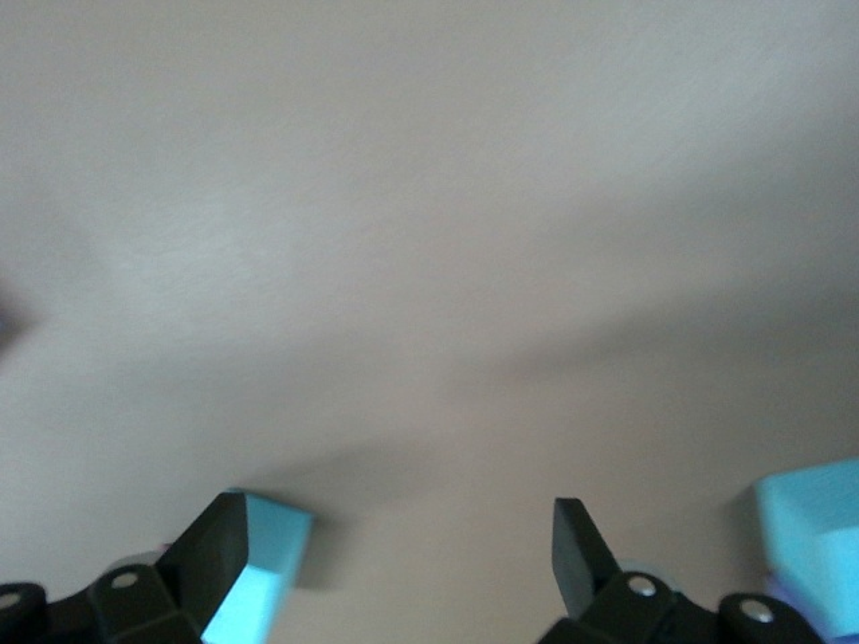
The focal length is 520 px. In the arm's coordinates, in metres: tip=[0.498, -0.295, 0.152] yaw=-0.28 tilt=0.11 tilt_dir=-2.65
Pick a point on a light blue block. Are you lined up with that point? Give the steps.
Light blue block: at (810, 506)
Going straight down, the gripper lands at: (437, 387)
Error right in the picture: about 0.204 m
Error up in the picture: about -0.057 m
Picture right, in the arm's axes = (cos(yaw), sin(yaw)) = (cos(-0.28), sin(-0.28)) = (0.961, -0.276)
Picture up, in the arm's axes = (-sin(yaw), cos(yaw)) = (0.276, 0.961)
Move = error right * picture right + error up * picture up = 0.204 * (0.961, -0.276) + (-0.057) * (0.276, 0.961) = (0.180, -0.111) m
Goal = tip + move = (0.498, -0.295) + (0.180, -0.111) = (0.678, -0.406) m
Distance to move = sqrt(0.180^2 + (-0.111)^2) = 0.211 m
Lined up (within 0.02 m)? 0.211 >= 0.02, so no
